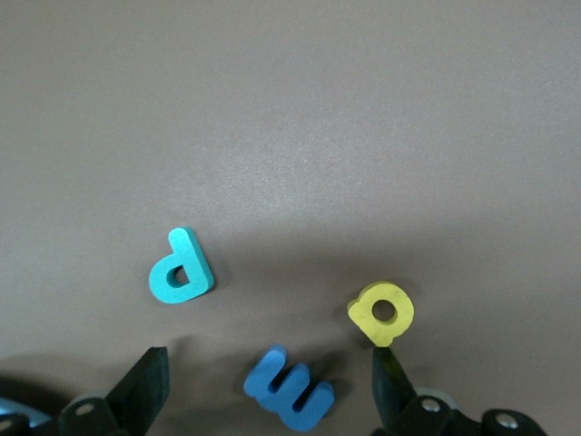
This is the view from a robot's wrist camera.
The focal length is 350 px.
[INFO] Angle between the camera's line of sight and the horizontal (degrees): 88°
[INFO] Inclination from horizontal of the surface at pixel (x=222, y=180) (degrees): 0°
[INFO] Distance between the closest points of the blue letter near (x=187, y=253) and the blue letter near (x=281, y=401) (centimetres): 3.8 centimetres
